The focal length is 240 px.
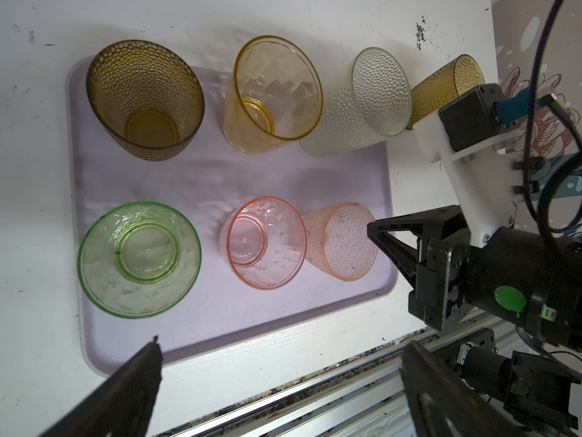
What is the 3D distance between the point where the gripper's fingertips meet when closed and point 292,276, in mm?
121

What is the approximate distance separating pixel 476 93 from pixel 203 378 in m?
0.319

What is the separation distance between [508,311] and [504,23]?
0.799m

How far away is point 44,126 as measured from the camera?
19.8 cm

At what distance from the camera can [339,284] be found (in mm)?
338

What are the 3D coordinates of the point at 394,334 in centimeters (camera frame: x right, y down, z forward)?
(15.9, 16.6, 38.9)

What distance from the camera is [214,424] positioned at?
0.263 metres

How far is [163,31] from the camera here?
0.246 metres

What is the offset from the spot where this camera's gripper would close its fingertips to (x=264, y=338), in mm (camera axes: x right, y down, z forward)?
(-27, 80, 192)

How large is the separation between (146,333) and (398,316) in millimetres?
349

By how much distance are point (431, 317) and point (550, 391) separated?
0.324 m

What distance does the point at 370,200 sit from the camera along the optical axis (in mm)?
372

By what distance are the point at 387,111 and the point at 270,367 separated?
0.975 feet

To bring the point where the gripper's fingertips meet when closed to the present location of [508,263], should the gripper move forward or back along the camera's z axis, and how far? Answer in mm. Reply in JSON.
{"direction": "forward", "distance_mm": 62}

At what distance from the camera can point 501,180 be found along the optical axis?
16.8 cm

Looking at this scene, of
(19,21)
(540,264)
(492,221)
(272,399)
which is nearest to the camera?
(540,264)

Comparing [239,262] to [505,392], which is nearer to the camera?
[239,262]

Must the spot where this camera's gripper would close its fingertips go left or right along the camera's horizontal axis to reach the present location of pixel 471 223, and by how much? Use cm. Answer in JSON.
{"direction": "right", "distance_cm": 12.4}

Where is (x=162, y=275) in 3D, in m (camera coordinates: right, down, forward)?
(-0.123, 0.051, 0.230)

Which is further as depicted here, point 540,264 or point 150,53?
point 150,53

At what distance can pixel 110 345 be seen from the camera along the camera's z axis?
0.213 metres

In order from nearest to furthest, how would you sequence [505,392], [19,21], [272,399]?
[19,21] < [272,399] < [505,392]

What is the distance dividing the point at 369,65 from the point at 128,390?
281mm

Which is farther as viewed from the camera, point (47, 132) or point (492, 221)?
point (47, 132)

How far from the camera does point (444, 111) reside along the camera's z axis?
0.548ft

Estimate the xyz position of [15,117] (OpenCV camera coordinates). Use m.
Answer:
(-0.227, -0.077, 0.190)

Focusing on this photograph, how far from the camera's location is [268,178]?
295mm
